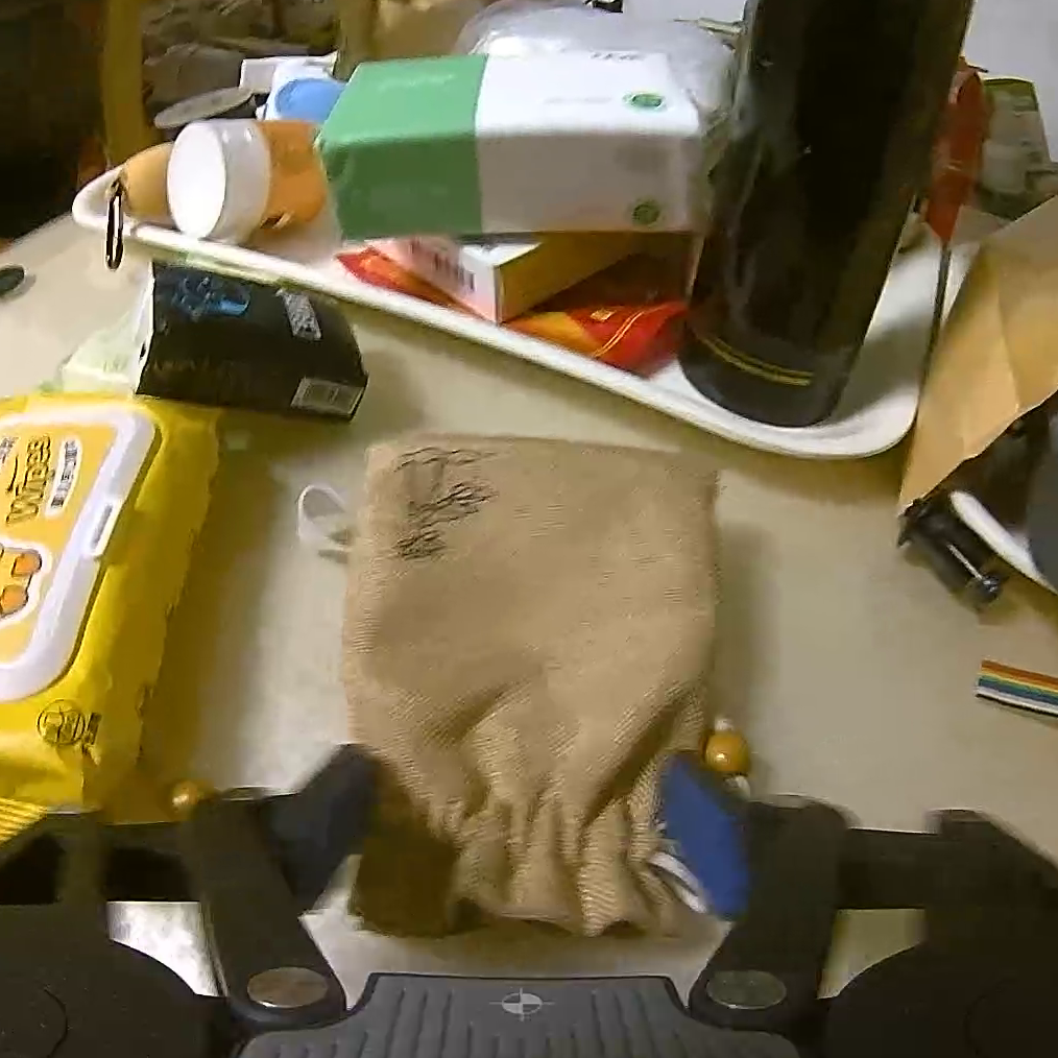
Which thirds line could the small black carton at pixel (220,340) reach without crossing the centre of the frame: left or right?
Left.
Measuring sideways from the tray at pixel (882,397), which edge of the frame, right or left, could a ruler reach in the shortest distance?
Right.
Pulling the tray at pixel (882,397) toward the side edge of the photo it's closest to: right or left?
Right.
